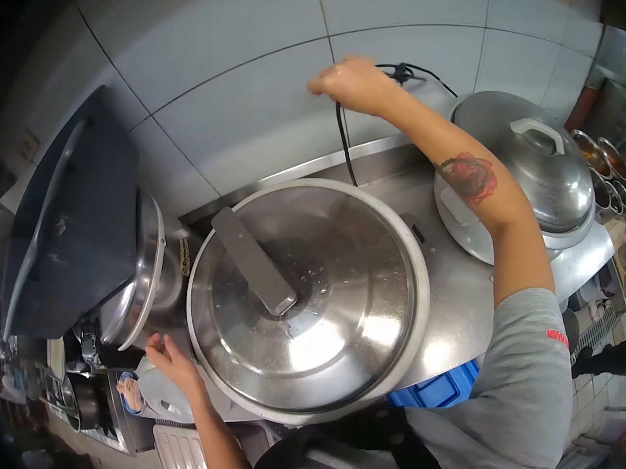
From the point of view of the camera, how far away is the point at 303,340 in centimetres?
31.4

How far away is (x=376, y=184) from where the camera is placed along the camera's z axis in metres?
0.76

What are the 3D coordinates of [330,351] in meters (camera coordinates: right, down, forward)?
(0.022, 0.156, 0.305)

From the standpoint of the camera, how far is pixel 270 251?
1.245 ft

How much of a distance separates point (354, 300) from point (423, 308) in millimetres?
111

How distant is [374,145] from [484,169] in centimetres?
44.1

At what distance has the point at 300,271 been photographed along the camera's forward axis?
1.146 ft

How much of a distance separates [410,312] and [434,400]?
611 millimetres

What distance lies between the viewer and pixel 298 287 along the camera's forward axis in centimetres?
34.1

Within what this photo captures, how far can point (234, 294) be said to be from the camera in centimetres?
36.9

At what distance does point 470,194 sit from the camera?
0.797 feet

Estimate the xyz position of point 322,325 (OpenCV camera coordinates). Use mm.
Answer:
(11, 122, 316)

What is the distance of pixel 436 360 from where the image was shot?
28.06 inches

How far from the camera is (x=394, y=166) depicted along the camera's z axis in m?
0.82

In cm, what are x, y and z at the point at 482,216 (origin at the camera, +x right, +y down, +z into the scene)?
(20.2, -2.3, 24.8)
